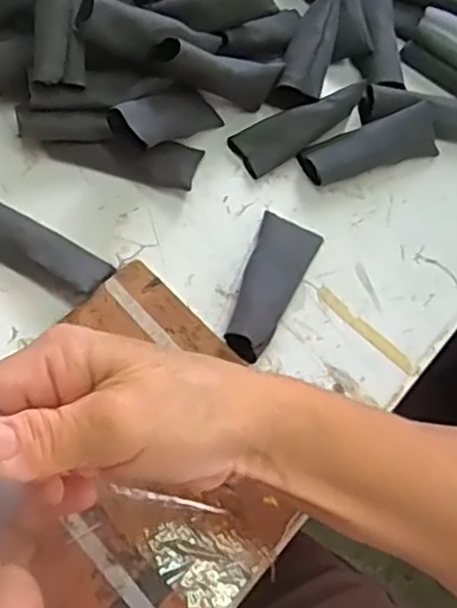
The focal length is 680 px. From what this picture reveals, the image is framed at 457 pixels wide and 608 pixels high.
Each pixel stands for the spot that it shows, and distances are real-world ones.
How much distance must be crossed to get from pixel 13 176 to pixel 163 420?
0.971ft

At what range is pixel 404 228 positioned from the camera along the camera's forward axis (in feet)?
1.661

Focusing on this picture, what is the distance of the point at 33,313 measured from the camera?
433mm

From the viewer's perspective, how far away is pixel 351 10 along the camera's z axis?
53.3cm

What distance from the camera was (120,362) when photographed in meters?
0.246

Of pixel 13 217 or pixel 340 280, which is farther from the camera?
pixel 340 280

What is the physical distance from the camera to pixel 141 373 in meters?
0.245

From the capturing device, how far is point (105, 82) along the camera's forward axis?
46.2 cm

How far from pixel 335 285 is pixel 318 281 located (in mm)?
12

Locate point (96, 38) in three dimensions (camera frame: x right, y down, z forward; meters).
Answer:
(-0.089, -0.181, 0.433)

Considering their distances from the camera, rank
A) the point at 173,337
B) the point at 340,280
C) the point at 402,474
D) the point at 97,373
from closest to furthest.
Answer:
1. the point at 97,373
2. the point at 402,474
3. the point at 173,337
4. the point at 340,280

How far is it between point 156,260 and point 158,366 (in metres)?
0.221

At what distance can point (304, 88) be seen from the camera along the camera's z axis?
498 millimetres

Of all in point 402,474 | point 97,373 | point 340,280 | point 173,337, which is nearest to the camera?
point 97,373

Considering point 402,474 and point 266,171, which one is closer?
point 402,474

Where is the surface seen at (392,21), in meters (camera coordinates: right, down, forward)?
(0.138, -0.237, 0.554)

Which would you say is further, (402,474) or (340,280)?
(340,280)

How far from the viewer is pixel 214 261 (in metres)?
0.472

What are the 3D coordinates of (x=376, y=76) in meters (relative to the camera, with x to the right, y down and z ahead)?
(0.120, -0.185, 0.539)

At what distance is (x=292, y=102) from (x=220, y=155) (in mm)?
77

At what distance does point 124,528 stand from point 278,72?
1.065 ft

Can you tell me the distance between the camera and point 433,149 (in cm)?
52.8
